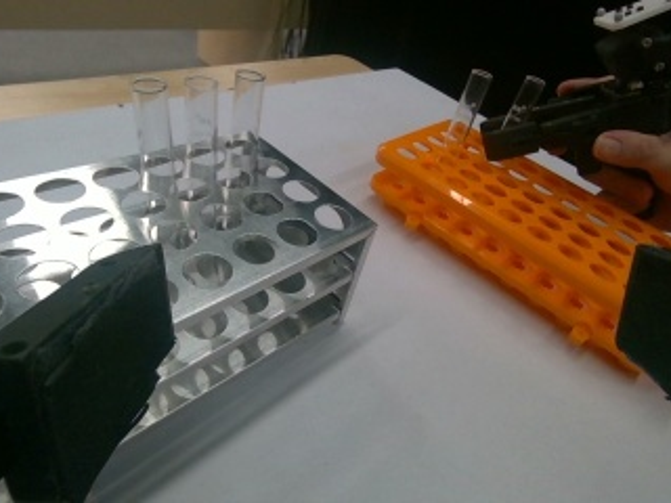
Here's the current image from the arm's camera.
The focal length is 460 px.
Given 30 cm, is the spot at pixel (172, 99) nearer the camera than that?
no

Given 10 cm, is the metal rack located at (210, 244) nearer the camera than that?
no

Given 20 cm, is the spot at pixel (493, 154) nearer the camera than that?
no

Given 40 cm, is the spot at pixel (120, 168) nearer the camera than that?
yes

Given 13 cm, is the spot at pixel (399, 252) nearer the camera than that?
no

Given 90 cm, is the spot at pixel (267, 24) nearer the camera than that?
no

